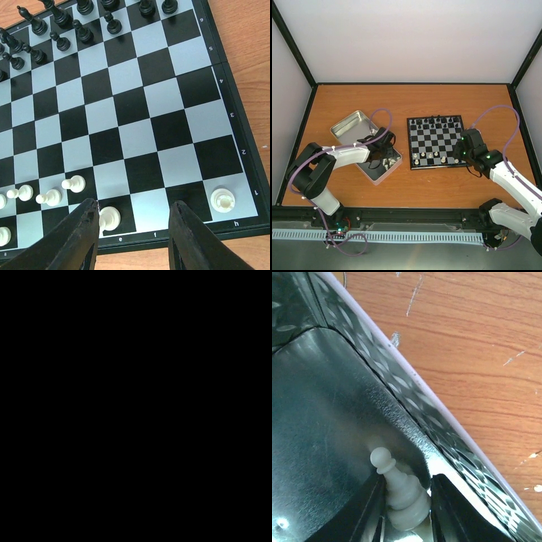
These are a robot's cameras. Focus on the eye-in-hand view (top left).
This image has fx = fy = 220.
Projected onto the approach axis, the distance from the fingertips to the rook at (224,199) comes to 4.2 cm.
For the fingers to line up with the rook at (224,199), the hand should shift 5.9 cm right.
